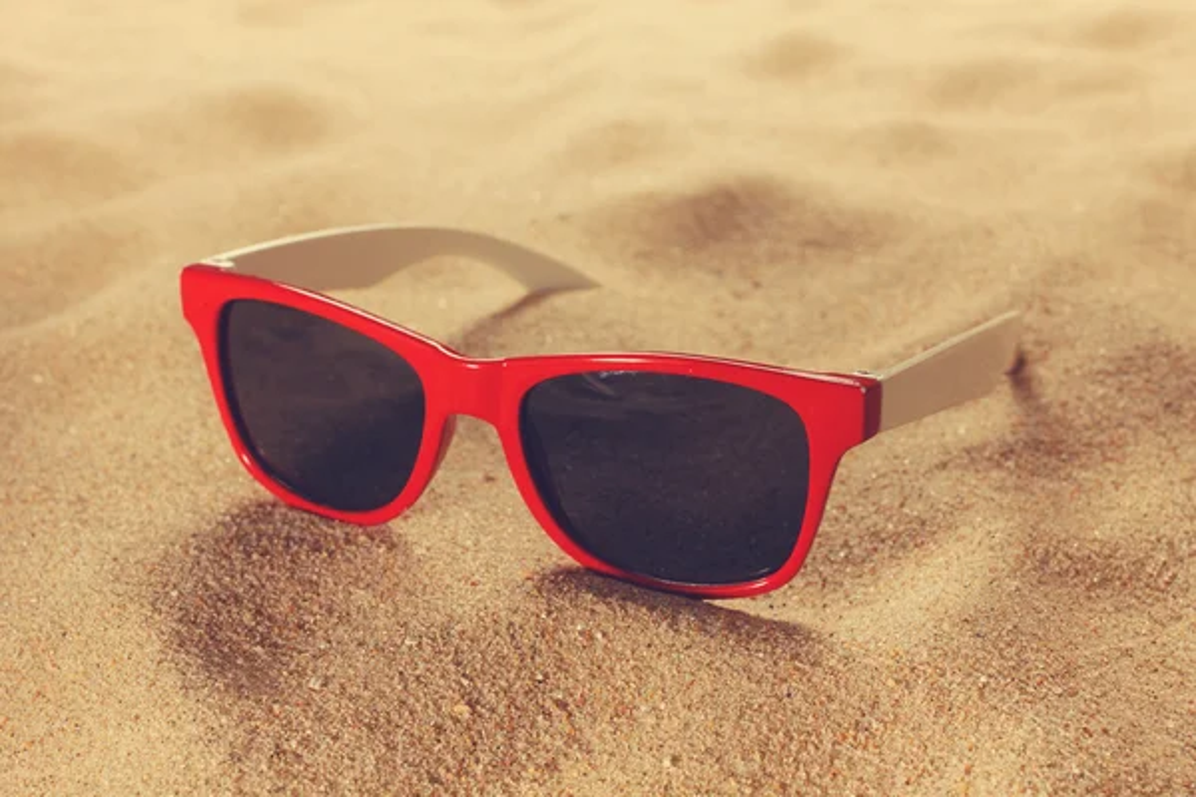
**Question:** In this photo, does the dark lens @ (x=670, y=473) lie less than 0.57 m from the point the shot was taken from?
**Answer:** Yep

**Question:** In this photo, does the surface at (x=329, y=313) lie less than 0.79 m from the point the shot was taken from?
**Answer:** Yep

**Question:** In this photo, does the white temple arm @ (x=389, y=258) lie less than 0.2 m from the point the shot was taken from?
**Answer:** Nope

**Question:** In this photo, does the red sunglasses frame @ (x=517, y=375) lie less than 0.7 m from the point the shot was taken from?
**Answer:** Yep

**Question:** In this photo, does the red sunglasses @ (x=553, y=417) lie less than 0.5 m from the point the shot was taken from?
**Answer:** Yep

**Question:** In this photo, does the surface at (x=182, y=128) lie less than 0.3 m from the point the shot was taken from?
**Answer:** Nope

